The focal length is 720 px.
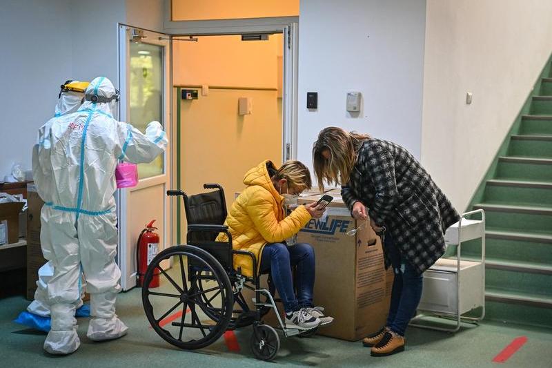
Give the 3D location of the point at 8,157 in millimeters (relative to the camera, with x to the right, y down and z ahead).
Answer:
(-1957, -197, 5258)

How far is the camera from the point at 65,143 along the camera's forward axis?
3.94 m

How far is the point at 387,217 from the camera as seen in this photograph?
3.86m

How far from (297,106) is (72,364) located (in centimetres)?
230

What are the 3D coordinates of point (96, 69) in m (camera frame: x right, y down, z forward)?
(-1.31, -0.84, 5.26)

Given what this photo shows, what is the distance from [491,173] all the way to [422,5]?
186cm

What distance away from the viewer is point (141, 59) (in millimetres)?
5379

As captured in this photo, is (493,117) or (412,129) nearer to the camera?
(412,129)

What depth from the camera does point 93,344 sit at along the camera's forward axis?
407 centimetres

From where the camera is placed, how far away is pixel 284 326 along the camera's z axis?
3.78m

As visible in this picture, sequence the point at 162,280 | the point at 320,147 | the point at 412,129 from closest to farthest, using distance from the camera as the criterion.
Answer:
the point at 320,147 < the point at 412,129 < the point at 162,280

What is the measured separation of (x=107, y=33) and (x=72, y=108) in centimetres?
120

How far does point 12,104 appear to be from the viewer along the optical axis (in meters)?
5.25

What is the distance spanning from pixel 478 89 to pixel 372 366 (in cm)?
265

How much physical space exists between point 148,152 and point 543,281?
2704 millimetres

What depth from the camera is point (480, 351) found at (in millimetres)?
4043

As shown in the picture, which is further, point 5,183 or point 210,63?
point 210,63

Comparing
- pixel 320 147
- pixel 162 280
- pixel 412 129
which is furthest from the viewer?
pixel 162 280

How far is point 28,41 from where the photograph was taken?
5305 mm

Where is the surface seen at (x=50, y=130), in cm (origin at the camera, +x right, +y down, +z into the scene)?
(-125, -29, 397)

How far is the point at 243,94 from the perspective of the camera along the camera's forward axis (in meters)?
6.68

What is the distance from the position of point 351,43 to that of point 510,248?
183 cm

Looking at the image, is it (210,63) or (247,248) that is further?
(210,63)
